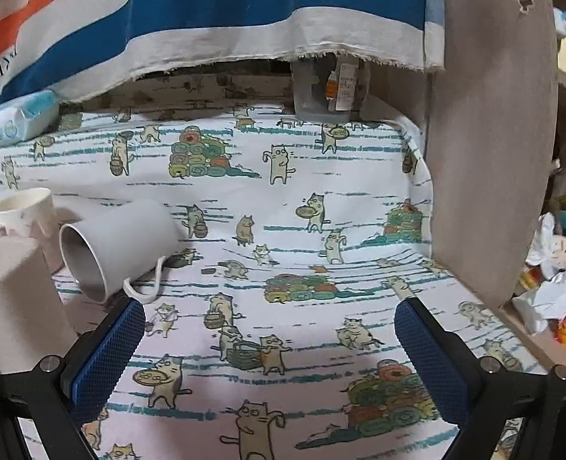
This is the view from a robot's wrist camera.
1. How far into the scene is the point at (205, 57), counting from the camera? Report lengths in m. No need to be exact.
roughly 0.30 meters
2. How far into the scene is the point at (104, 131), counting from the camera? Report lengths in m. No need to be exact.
roughly 0.32 meters
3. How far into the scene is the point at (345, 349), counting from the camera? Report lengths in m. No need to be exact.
roughly 0.23 meters
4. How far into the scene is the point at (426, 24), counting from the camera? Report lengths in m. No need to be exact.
roughly 0.27 meters
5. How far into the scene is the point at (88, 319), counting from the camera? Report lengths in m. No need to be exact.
roughly 0.23 meters
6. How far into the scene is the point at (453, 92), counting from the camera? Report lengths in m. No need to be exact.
roughly 0.30 meters
